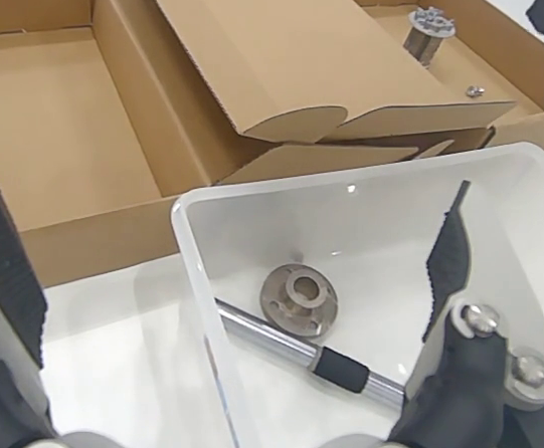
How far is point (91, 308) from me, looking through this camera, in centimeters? ~33.3 centimeters.
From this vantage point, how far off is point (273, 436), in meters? ~0.316 meters.
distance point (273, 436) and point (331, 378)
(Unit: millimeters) ~54 millimeters.
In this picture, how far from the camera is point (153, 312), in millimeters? ~344 millimeters.
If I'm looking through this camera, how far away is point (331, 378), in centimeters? ~33.8 centimeters.
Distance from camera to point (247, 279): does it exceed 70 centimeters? No.
